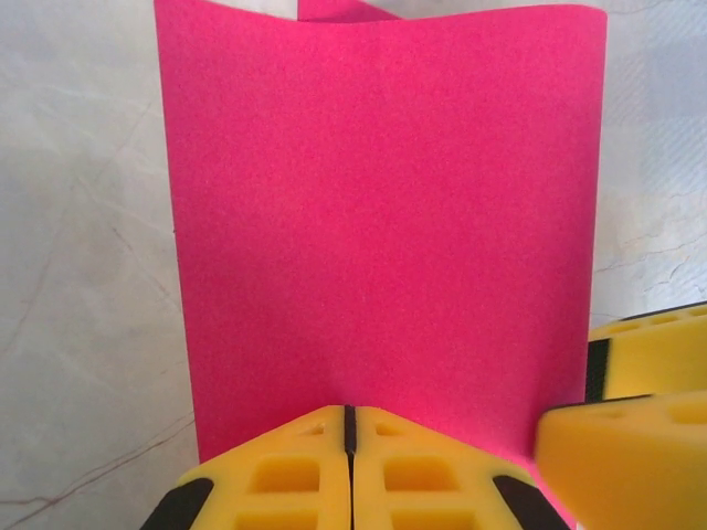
depth margin point x=688, y=261 over point x=366, y=369: 13.3 centimetres
point x=84, y=32–point x=366, y=369 distance: 8.2 centimetres
distance to point x=310, y=360 minus distance to point x=316, y=502: 3.5 centimetres
range to point x=313, y=252: 9.1 centimetres
point x=84, y=32 camera depth: 6.6 centimetres
viewer distance to point x=164, y=161: 7.5 centimetres
point x=310, y=360 distance from point x=164, y=161: 4.9 centimetres
Euclidean point x=688, y=261–point x=313, y=252: 24.0 centimetres
